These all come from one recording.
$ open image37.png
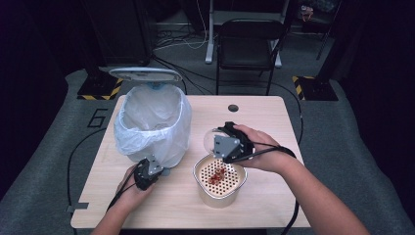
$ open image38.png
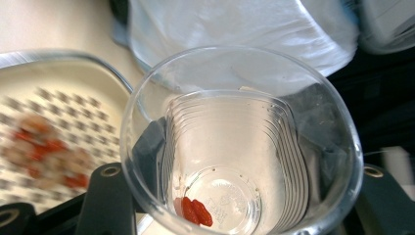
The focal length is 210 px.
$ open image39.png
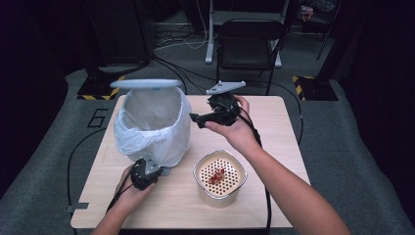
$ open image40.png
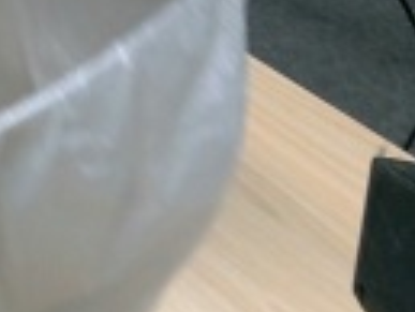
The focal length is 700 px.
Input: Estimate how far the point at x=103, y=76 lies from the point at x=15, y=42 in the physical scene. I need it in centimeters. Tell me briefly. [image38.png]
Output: 14.5 centimetres or so.
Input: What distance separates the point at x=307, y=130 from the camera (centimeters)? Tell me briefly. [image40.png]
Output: Maybe 53.4 centimetres.
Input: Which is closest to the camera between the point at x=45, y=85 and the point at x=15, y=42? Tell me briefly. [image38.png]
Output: The point at x=45, y=85.
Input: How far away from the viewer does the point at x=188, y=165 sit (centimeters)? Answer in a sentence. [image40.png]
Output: I'd estimate 22.4 centimetres.
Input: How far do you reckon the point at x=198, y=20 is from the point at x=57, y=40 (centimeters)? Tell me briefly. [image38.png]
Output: 18.3 centimetres or so.
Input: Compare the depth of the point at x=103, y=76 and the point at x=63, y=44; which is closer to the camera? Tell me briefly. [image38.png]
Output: The point at x=103, y=76, I think.
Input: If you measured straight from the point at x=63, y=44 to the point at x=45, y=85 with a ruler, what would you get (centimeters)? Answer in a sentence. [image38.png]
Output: I'd say 13.8 centimetres.
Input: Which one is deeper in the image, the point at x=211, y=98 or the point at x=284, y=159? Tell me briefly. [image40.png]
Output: The point at x=284, y=159.
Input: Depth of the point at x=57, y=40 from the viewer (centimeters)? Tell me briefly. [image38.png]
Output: 25.7 centimetres from the camera.
